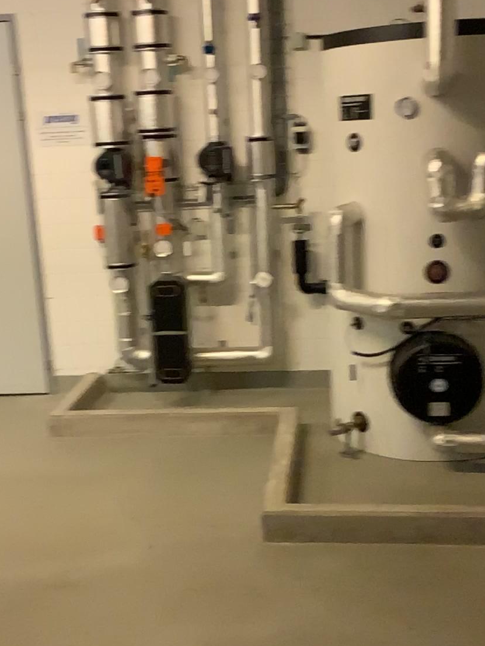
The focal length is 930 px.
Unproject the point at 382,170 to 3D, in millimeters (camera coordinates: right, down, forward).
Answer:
(628, -682, 4184)

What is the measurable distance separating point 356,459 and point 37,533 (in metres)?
1.50

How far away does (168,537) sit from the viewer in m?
3.72

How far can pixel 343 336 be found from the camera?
453 centimetres

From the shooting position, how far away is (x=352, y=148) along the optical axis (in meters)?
4.20

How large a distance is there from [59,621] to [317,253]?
207cm

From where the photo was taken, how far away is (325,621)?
3054mm

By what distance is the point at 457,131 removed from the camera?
4091 millimetres

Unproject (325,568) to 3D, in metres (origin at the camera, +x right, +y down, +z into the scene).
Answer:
(0.30, 0.89, 3.40)

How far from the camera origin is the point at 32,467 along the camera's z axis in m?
4.51

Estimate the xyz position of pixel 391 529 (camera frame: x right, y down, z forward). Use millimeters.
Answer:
(569, 788, 3570)

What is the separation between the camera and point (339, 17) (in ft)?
13.3

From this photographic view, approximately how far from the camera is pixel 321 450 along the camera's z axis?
4467 mm

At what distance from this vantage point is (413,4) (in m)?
3.84
